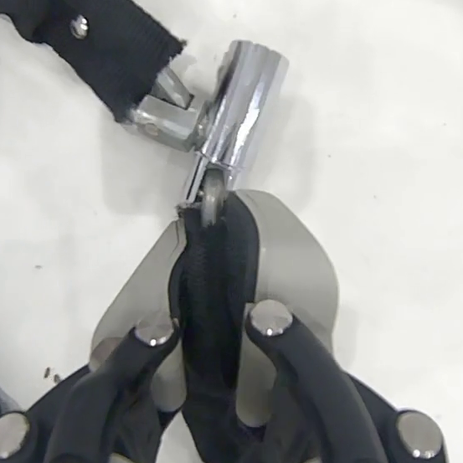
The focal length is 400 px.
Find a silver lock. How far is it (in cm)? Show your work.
Pixel: (222, 127)
Endpoints: (159, 73), (256, 145)
Span in the image = √((256 − 159)² + (145 − 73)²) = 121 px
Real span ≈ 3.3 cm
Distance = focal length × real span / span in the image = 400 × 3.3 / 121 = 10.9 cm
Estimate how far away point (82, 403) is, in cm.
7.0
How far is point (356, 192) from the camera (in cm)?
13.0
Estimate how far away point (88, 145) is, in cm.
13.0
